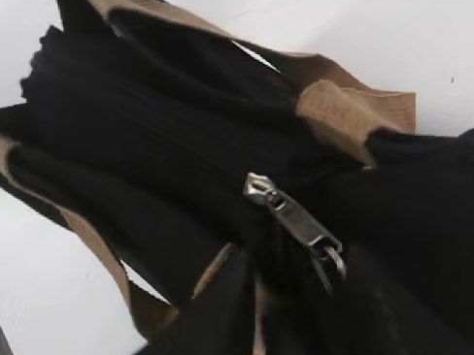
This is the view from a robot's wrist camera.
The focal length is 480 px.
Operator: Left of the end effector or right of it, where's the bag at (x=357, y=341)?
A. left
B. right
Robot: B
